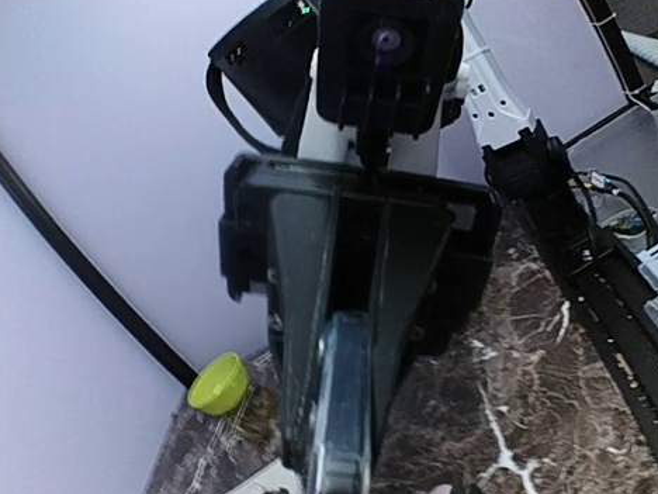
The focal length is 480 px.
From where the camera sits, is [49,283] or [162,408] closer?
[49,283]

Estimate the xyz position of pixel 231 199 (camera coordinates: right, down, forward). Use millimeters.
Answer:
(-34, -17, 166)

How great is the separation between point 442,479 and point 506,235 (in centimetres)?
36.1

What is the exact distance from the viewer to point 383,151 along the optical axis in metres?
0.162

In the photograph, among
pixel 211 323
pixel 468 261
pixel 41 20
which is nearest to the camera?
pixel 468 261

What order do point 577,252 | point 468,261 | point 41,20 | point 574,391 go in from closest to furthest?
point 468,261
point 574,391
point 577,252
point 41,20

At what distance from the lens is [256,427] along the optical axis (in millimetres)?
655

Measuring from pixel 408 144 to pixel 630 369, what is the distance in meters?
0.327

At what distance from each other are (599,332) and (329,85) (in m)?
0.391

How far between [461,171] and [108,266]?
0.699 metres

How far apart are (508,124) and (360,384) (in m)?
0.437

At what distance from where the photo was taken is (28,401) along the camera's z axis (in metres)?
0.649

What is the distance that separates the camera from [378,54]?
0.120 metres

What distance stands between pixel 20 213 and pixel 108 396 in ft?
1.306

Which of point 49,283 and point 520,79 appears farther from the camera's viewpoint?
point 49,283

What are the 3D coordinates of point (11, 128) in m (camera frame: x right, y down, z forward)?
(-0.623, -0.230, 0.788)

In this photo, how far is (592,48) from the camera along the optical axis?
643 mm

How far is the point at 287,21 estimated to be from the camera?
20.3cm

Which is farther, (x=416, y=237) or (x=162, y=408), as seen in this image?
(x=162, y=408)

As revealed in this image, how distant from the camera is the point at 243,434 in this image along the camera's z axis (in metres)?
0.658

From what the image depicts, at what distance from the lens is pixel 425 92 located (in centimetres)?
12.9

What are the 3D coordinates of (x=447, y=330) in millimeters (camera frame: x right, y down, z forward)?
(46, 32, 183)

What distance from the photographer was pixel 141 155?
0.797m
